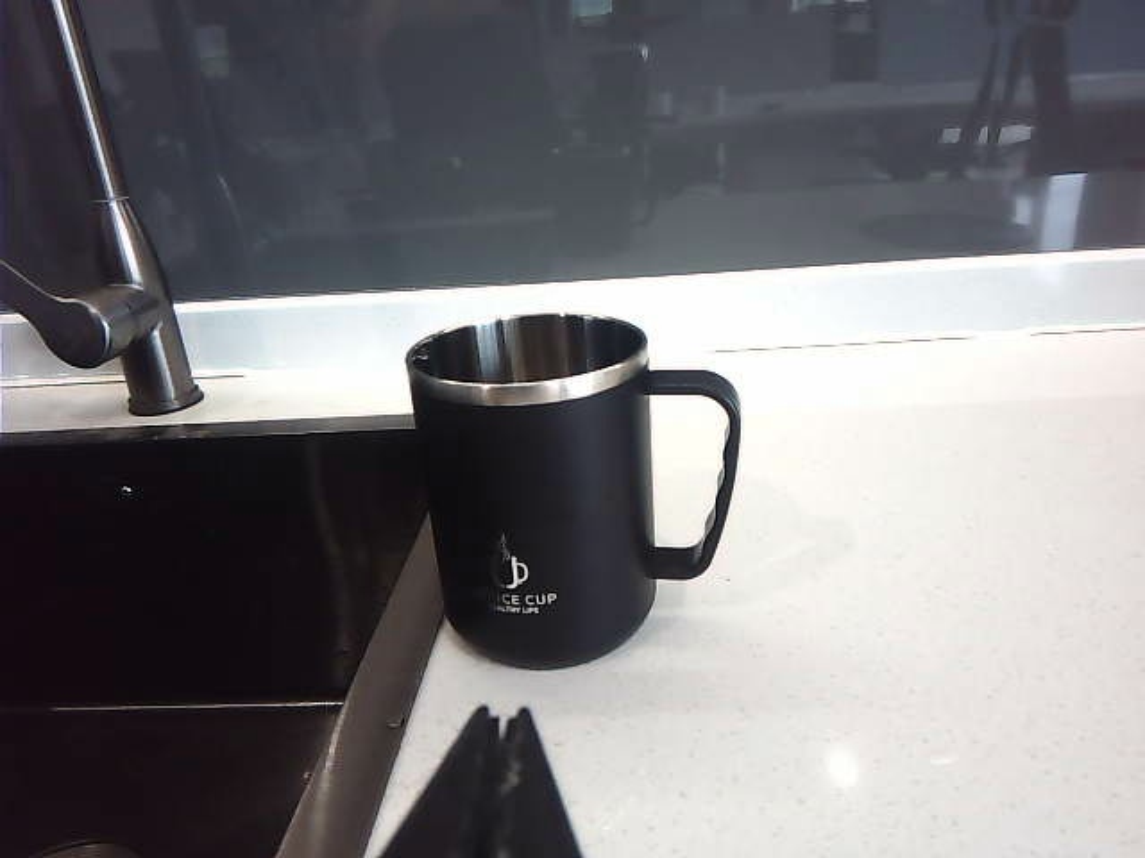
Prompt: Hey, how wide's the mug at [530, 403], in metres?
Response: 0.107 m.

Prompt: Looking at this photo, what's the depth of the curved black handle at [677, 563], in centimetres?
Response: 29.8 cm.

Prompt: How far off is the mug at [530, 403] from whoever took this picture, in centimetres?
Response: 24.5 cm.

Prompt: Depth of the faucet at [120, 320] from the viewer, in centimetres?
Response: 50.7 cm.

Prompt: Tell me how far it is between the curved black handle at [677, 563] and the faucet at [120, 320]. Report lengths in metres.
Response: 0.400 m.

